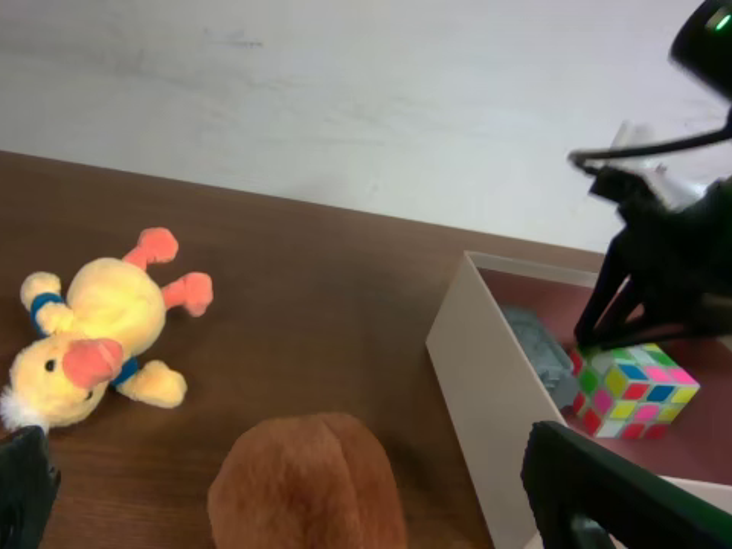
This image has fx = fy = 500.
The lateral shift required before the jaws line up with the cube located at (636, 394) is 235mm right.
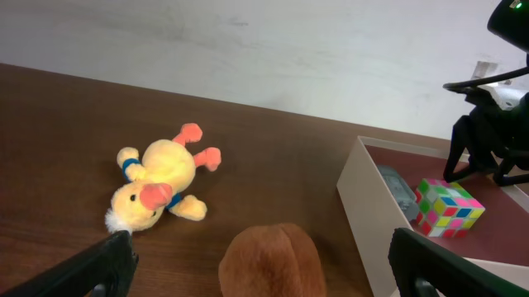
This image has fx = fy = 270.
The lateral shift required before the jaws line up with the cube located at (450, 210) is 232mm right.
